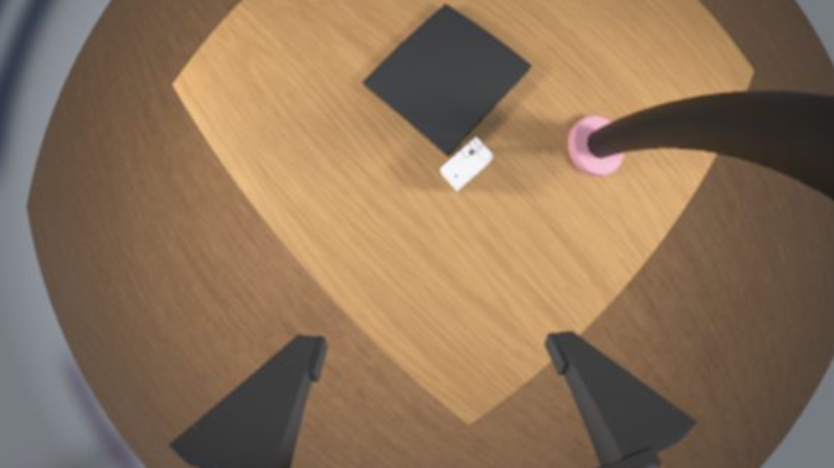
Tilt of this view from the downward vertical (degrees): 8°
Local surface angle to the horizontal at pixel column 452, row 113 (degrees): 0°
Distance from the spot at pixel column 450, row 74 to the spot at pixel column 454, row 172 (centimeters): 15.6cm
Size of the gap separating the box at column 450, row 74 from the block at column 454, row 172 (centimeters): 1.3cm
